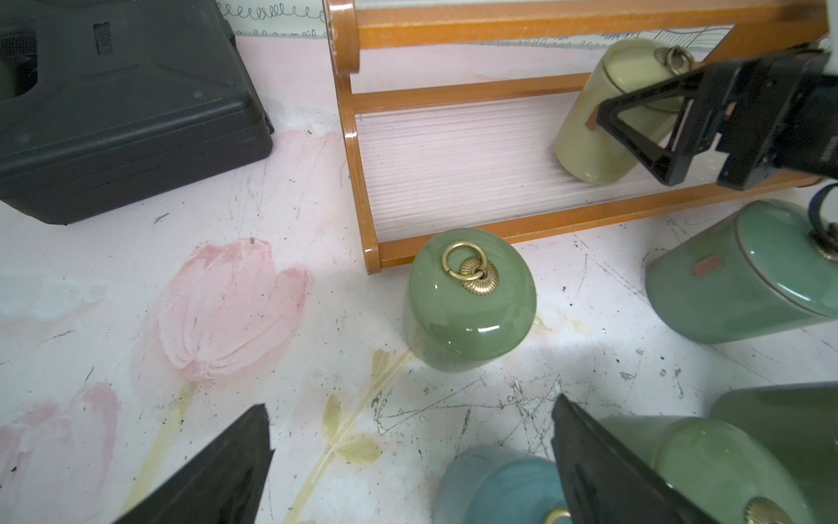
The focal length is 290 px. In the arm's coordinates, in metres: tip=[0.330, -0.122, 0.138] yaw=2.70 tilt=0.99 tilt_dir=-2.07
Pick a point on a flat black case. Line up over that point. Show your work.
Flat black case: pixel (114, 114)
Spot straight below the gripper: (399, 428)
Error right in the picture ≈ -0.220 m
Error up in the picture ≈ 0.191 m
Picture right, in the arm's axes = (cos(yaw), sin(yaw)) = (cos(2.70), sin(2.70)) = (-0.904, 0.427)
Picture up, in the arm's axes = (-sin(yaw), cos(yaw)) = (-0.427, -0.904)
Move = error right * picture right + error up * picture up = -0.220 * (-0.904, 0.427) + 0.191 * (-0.427, -0.904) = (0.117, -0.267) m
New position = tip + move = (0.330, -0.122) + (0.117, -0.267) = (0.447, -0.389) m
Distance to move = sqrt(0.117^2 + (-0.267)^2) = 0.292 m
Lined up to begin with (within 0.02 m)? 0.292 >= 0.02, so no
